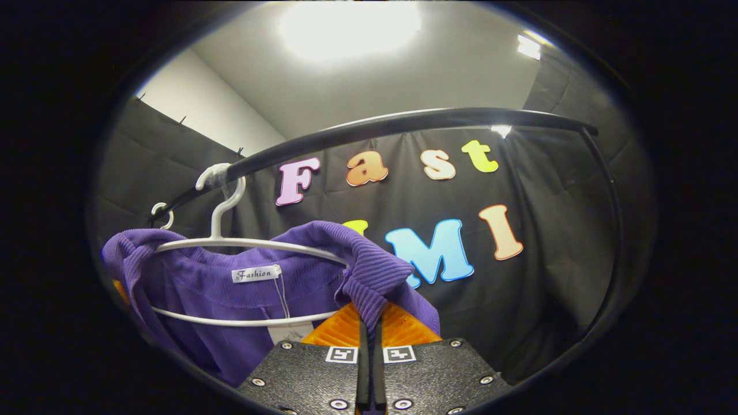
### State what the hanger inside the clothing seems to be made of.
It seems to be made of white plastic.

### Depth reading at the surface at column 375, row 144? Answer in m.
1.068 metres.

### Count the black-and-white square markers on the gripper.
Two

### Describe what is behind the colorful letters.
A black fabric backdrop

### Is the garment @ column 230, row 288 more than 0.06 metres from where the picture was taken? (yes/no)
Yes.

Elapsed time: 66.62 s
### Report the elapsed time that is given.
66.62 s

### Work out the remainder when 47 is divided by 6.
5

